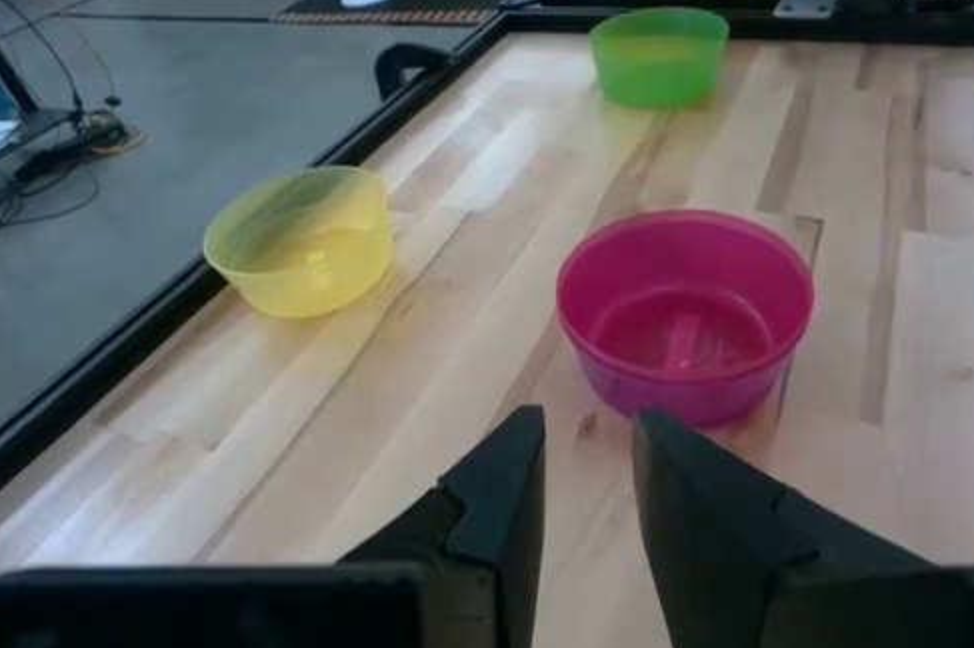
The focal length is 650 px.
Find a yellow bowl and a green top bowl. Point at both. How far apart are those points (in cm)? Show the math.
Yellow bowl: at (299, 245), depth ≈ 46.7 cm
Green top bowl: at (665, 85), depth ≈ 54.5 cm
Gap across the image ≈ 31.6 cm
Depth gap = 54.5 - 46.7 = 7.8 cm
Straight-line distance = √(gap across the image² + depth gap²) = √(31.6² + 7.8²) = 32.5 cm
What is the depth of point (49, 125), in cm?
306.9
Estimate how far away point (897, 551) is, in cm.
6.2
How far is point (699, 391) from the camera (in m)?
0.28
